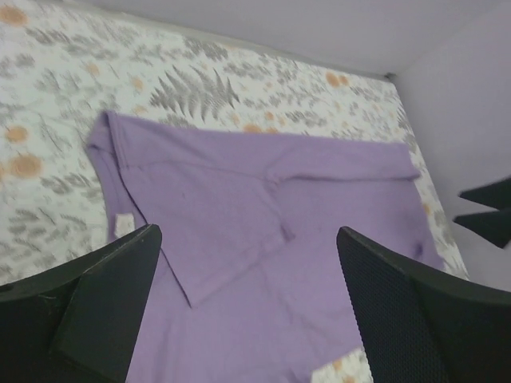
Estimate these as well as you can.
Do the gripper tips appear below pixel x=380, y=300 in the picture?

No

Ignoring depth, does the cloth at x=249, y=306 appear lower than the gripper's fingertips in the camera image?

Yes

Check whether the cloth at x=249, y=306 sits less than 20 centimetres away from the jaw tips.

No

